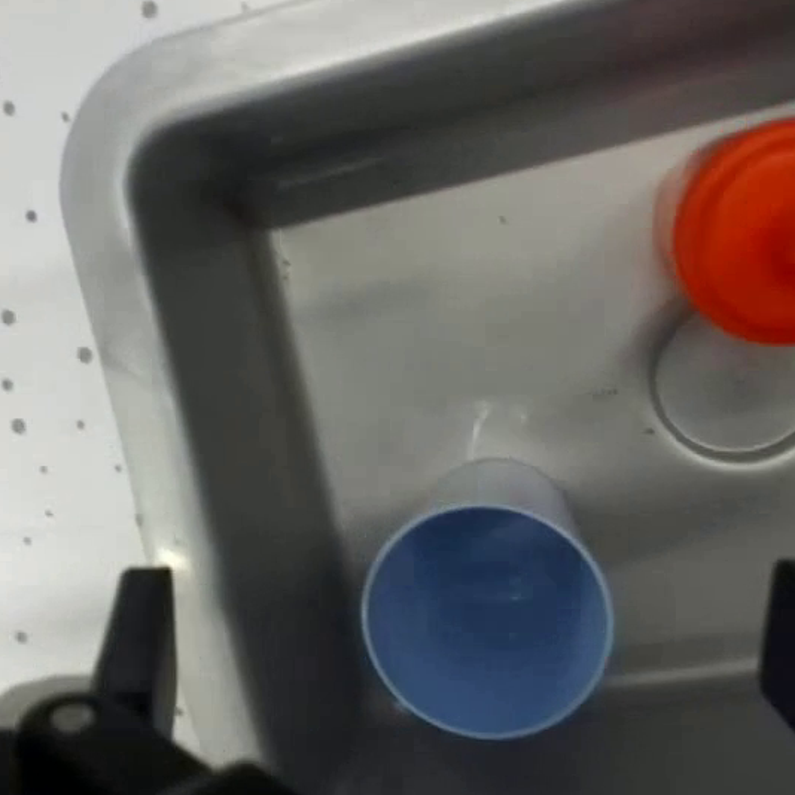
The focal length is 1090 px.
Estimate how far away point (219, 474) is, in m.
0.232
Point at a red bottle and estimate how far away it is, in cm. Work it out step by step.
Position in the image: (794, 232)
Endpoints: (792, 116), (792, 346)
Size in pixels = 346 - 116 = 230 px
Real size ~ 3.4 cm
Distance = focal length * real size / size in pixels = 1090 * 3.4 / 230 = 16.1 cm
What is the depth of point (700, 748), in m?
0.241
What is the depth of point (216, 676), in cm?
22.8
